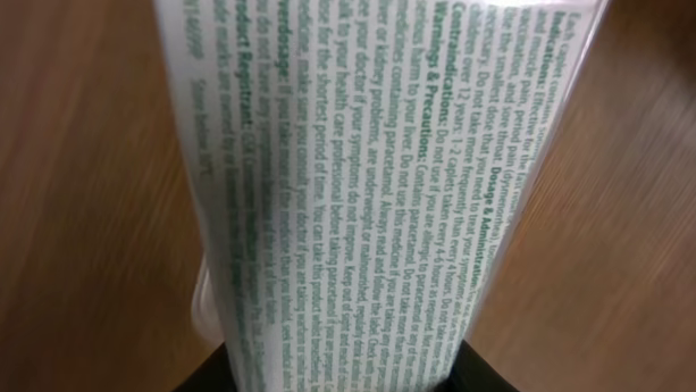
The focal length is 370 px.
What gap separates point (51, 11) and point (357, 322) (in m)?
0.357

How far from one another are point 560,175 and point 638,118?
61 mm

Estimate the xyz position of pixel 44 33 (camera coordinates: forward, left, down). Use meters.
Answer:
(0.284, 0.236, -0.126)

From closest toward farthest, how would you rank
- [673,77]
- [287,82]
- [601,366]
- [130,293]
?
[287,82], [673,77], [601,366], [130,293]

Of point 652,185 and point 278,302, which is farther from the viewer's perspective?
point 652,185

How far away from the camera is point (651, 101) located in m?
0.241

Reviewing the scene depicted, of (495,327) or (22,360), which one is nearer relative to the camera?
(495,327)

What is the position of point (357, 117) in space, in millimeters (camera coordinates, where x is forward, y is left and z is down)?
(50, -1, -11)

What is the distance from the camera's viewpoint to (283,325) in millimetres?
63

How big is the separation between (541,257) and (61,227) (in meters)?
0.376

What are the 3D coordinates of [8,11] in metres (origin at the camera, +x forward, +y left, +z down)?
(0.286, 0.265, -0.143)

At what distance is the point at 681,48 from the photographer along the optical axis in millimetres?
236

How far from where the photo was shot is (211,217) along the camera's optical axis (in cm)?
5.5

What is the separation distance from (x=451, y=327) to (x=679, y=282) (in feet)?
0.928

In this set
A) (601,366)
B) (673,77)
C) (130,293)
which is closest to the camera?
(673,77)

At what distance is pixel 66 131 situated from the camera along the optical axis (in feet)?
0.955

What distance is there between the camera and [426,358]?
0.067 metres

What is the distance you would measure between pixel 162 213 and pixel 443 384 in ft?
0.909

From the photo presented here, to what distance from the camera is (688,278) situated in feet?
0.820

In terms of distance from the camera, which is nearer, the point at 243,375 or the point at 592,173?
the point at 243,375

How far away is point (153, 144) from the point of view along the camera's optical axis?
284 mm

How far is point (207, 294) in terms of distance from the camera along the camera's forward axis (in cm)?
29.3

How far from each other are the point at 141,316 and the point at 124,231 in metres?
0.072
